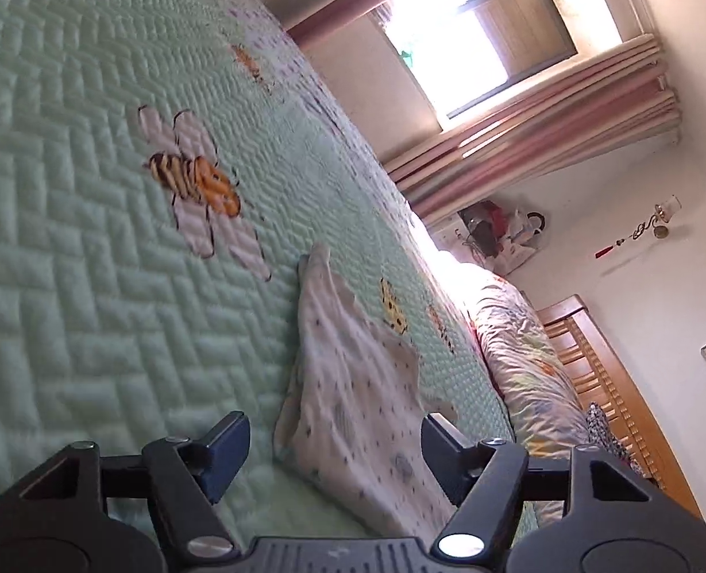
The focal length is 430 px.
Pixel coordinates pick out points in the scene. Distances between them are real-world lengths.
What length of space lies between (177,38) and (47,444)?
0.39 meters

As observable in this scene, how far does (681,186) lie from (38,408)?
120.12 inches

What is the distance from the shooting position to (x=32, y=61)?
151mm

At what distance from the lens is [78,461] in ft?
0.25

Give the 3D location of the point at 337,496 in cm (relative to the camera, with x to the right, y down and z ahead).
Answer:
(-0.7, 10.6, 19.9)

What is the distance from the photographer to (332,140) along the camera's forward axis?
87.1 centimetres

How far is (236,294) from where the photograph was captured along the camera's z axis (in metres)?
0.23

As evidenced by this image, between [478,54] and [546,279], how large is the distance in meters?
1.71

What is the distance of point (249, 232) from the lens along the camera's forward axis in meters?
0.29

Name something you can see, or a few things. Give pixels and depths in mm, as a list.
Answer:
- wooden headboard (613, 389): 1508 mm
- green quilted bedspread (16, 211): 117 mm
- rolled floral quilt (527, 360): 1269 mm

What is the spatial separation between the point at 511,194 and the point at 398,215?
1661 millimetres

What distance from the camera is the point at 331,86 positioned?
7.203 ft

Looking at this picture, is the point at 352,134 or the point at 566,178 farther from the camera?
the point at 566,178

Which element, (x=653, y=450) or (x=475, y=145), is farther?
(x=475, y=145)

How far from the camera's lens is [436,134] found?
2.41 metres

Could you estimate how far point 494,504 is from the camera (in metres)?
0.07

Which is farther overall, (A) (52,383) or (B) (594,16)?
(B) (594,16)

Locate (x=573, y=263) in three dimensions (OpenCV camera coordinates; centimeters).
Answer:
(129.0, -15.6, 228.5)
